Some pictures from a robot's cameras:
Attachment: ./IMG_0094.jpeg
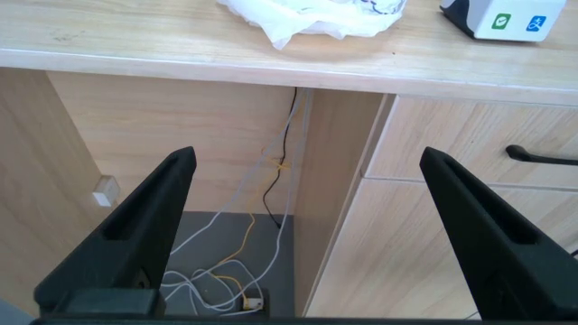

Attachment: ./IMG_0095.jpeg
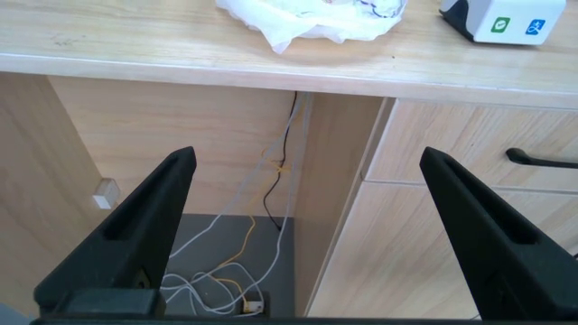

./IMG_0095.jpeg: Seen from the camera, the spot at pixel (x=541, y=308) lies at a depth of 2.7 in.
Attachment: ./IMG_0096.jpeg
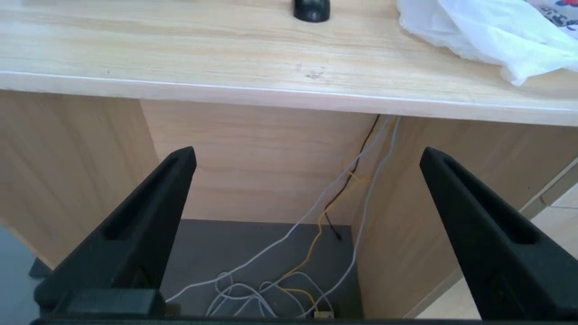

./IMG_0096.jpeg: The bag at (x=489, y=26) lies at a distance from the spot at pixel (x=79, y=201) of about 28.4 in.
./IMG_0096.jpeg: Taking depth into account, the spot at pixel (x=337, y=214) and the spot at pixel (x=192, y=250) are 22.8 in apart.
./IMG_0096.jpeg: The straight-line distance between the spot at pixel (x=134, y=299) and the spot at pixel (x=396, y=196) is 33.0 in.
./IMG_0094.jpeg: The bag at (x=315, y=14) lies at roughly 11.6 in from the camera.
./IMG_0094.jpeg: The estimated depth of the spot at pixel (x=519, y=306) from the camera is 2.9 in.
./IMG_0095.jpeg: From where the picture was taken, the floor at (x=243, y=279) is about 42.3 in away.
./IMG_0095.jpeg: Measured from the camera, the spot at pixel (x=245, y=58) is 12.8 in away.
